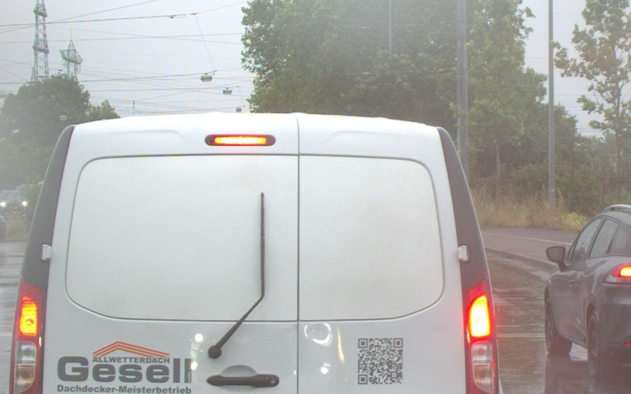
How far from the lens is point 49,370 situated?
582 cm

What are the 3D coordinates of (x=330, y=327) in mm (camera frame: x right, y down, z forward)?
(48, 426, 5759)

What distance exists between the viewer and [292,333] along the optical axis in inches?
226

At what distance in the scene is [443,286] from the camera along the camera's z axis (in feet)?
19.1

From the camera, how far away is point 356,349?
227 inches

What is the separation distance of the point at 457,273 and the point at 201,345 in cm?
88

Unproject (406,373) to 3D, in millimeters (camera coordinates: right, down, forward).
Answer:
(300, 578, 5773)

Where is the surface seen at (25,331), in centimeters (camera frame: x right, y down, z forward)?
(-96, 44, 583)

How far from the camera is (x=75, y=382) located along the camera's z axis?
578 cm

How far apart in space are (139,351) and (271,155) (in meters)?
0.78

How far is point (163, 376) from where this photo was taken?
5.76 metres

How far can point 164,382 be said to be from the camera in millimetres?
5761

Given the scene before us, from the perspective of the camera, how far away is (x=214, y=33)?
5753 millimetres

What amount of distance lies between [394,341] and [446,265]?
0.31m

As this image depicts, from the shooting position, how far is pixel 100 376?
5.79m

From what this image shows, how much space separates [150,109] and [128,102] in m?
0.08

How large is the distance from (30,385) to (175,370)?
1.59 ft

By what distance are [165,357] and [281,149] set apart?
780mm
